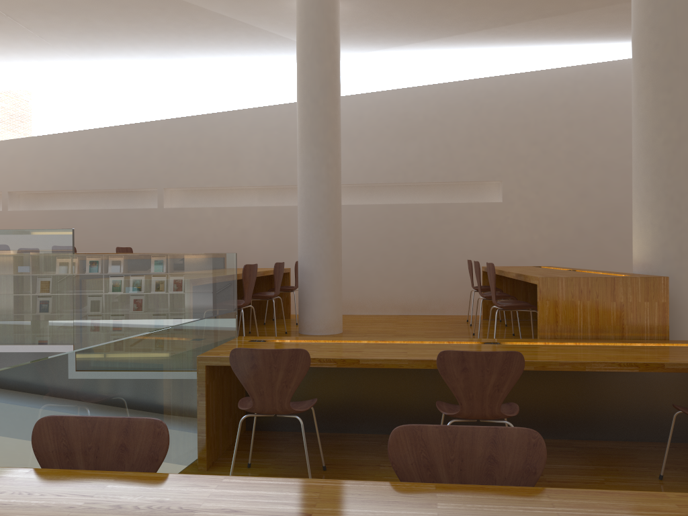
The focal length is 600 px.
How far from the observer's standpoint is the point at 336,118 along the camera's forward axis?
5686 millimetres

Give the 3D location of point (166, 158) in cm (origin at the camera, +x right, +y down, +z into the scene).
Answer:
(-231, -129, 777)

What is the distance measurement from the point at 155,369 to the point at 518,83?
5.94m

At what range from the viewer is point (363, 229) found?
7.46 metres

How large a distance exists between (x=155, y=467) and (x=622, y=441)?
2.99 m

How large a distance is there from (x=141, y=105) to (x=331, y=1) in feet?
11.4

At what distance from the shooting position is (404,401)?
372 centimetres

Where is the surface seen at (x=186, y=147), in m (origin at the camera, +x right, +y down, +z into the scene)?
(-2.04, -1.43, 7.73)

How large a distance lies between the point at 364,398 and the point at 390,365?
2.71 ft

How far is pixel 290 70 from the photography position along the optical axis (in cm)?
768

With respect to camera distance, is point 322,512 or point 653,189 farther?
point 653,189

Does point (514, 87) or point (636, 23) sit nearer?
point (636, 23)

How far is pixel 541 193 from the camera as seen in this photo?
7.20 meters

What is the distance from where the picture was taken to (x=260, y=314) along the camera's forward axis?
7094 mm

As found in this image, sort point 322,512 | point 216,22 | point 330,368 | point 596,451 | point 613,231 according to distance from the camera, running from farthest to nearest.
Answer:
point 613,231, point 216,22, point 330,368, point 596,451, point 322,512

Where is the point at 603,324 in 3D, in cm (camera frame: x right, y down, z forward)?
(158, 40, 363)

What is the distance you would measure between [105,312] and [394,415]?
78.7 inches

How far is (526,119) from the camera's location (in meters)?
7.22

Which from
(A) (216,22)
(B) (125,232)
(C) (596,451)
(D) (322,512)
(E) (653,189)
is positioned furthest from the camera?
(B) (125,232)

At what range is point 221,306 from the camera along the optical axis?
389cm

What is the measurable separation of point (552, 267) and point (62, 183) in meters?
6.26

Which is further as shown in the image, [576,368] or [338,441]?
[338,441]

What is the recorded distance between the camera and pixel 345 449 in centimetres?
345
